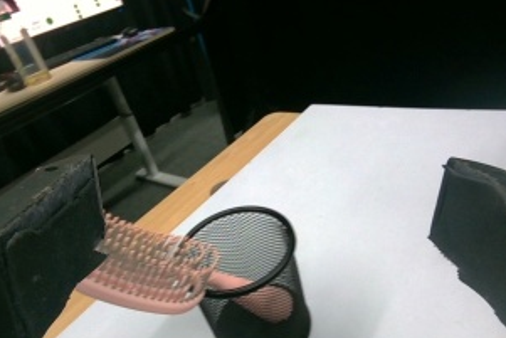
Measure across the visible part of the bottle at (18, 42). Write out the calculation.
Actual size ≈ 8.1 cm
Opposite edges: (5, 49), (29, 37)
Size in the image = sqrt((29 - 5)^2 + (49 - 37)^2) = 27 px
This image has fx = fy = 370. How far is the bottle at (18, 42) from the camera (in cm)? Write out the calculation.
Depth = focal length * actual size / size in the image = 370 * 8.1 / 27 = 111.0 cm
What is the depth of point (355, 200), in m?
0.425
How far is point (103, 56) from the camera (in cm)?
127.7
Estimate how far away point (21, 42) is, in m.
1.133
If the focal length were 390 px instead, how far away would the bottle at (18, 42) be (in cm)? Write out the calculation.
Depth = focal length * actual size / size in the image = 390 * 8.1 / 27 = 117.0 cm
